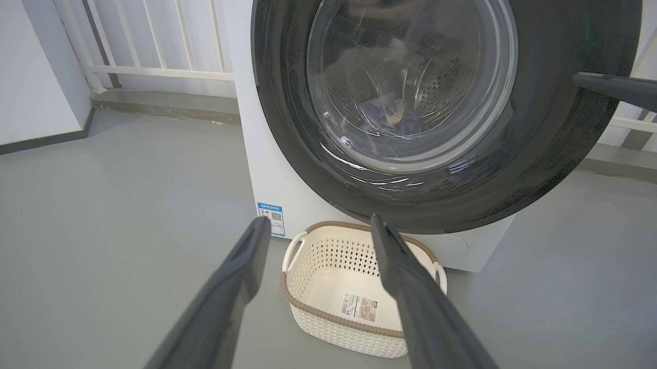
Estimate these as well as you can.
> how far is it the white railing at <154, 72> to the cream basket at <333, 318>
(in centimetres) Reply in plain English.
Measured in 3D, the distance from the white railing at <154, 72> to the cream basket at <333, 318> is 157.7 cm.
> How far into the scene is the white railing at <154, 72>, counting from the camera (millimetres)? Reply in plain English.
The white railing at <154, 72> is at a depth of 1343 mm.
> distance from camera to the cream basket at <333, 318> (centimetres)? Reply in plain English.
The cream basket at <333, 318> has a depth from the camera of 37.2 cm.
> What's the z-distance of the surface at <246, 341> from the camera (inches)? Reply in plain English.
The surface at <246, 341> sits 18.3 in from the camera.
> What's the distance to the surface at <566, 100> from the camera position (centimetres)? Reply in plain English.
The surface at <566, 100> has a depth from the camera of 30.8 cm.
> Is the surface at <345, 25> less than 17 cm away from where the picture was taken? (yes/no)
no
